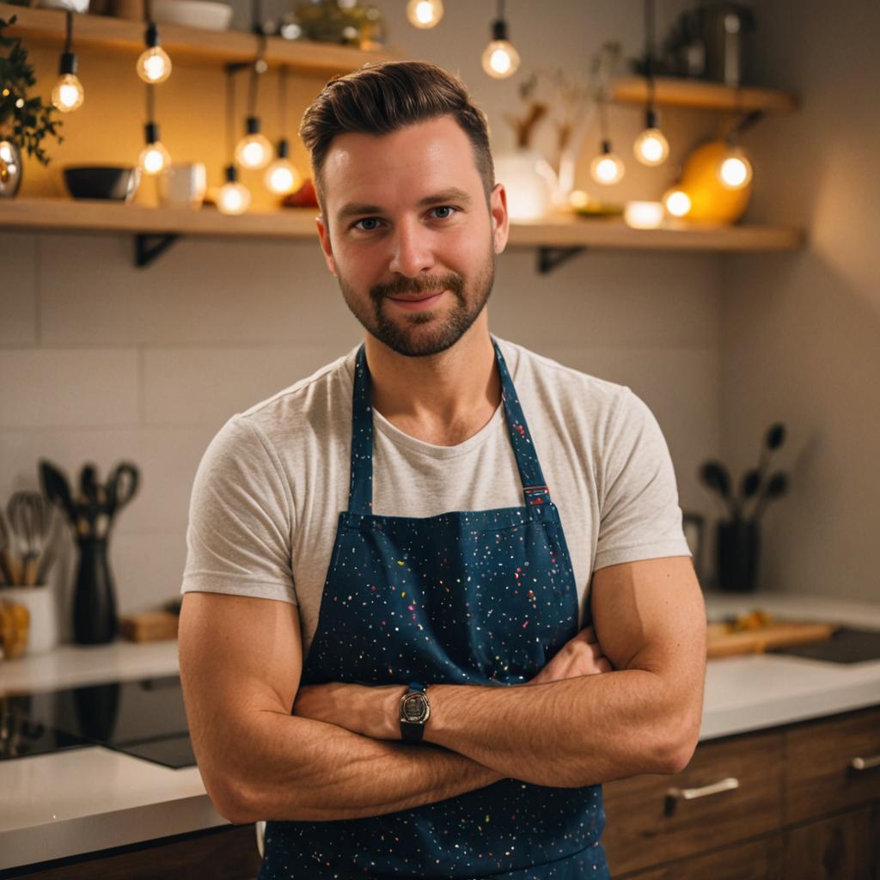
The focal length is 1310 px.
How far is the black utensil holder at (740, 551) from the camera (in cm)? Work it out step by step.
Edge pixels: (737, 518), (737, 593)
True size ≈ 19.8 cm
Size in the image = 593 - 518 = 75 px
Distance from the camera = focal length * true size / size in the image = 1310 * 19.8 / 75 = 345.8 cm
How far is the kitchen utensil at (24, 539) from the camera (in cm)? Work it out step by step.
Edge pixels: (25, 490), (20, 587)
True size ≈ 19.8 cm
Size in the image = sqrt((25 - 20)^2 + (587 - 490)^2) = 97 px
Distance from the camera = focal length * true size / size in the image = 1310 * 19.8 / 97 = 267.4 cm
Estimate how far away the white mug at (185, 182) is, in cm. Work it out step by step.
Edge pixels: (158, 185), (206, 185)
True size ≈ 9.7 cm
Size in the image = 206 - 158 = 48 px
Distance from the camera = focal length * true size / size in the image = 1310 * 9.7 / 48 = 264.7 cm
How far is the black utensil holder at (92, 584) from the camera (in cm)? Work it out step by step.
Edge pixels: (95, 536), (94, 645)
True size ≈ 22.4 cm
Size in the image = sqrt((95 - 94)^2 + (645 - 536)^2) = 109 px
Distance from the camera = focal length * true size / size in the image = 1310 * 22.4 / 109 = 269.2 cm
